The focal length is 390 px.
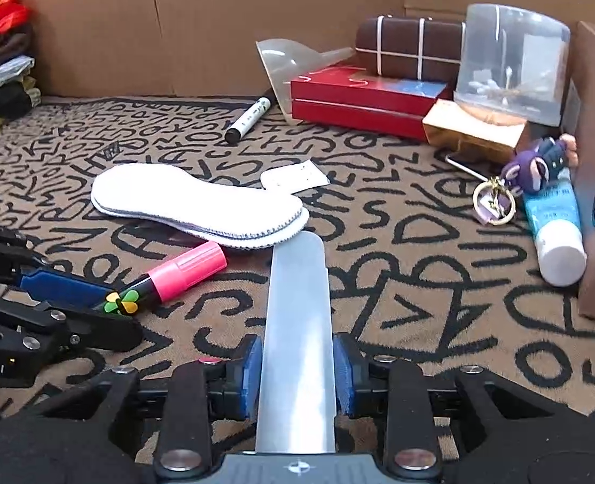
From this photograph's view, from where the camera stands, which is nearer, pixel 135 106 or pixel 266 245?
pixel 266 245

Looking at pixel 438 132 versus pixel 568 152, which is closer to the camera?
pixel 568 152

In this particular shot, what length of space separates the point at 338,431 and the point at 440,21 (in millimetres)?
353

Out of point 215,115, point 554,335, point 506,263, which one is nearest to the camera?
point 554,335

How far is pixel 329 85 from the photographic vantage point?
348 millimetres

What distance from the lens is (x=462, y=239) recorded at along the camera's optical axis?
0.229 metres

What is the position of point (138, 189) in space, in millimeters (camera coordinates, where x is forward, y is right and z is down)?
(298, -126, -42)

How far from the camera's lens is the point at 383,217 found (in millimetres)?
253

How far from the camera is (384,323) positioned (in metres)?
0.183

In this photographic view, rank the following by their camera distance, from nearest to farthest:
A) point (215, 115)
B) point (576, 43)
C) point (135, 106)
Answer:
point (576, 43) → point (215, 115) → point (135, 106)

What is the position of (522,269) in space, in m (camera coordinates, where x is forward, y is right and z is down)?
(0.202, 0.128, 0.015)

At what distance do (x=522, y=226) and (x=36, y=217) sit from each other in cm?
39.4

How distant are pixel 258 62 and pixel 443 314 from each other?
40.9cm

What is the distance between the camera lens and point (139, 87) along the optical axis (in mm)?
585

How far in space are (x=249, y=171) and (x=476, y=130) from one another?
0.610 feet

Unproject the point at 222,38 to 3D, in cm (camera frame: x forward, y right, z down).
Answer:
(46.7, -9.7, -26.6)

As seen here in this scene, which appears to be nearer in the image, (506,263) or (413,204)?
(506,263)

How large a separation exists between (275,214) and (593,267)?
7.01 inches

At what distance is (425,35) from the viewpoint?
323mm

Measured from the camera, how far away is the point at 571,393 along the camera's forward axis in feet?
0.444

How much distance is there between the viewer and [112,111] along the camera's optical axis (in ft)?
1.785

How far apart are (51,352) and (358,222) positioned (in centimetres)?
18.8

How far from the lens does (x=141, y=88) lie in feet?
1.909
